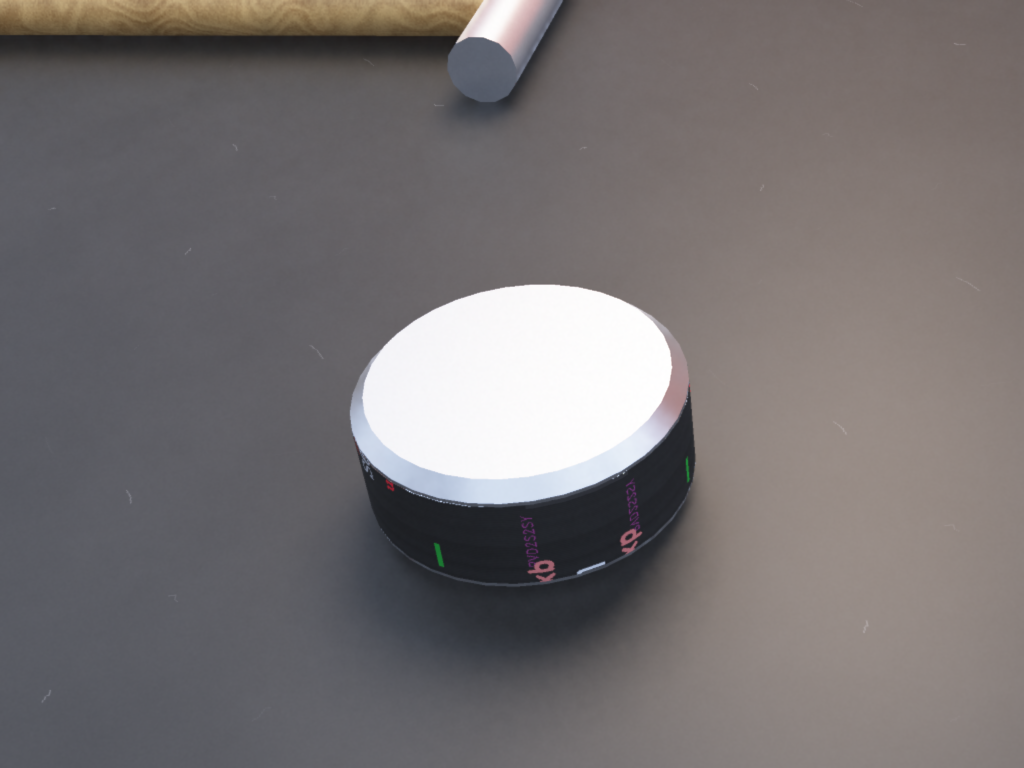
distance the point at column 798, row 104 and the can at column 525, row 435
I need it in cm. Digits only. 23.0
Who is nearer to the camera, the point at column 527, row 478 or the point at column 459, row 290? point at column 527, row 478
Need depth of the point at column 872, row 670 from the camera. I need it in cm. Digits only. 33.4
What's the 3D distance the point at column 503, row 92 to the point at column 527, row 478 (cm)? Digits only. 25.2
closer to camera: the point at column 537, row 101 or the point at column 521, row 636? point at column 521, row 636
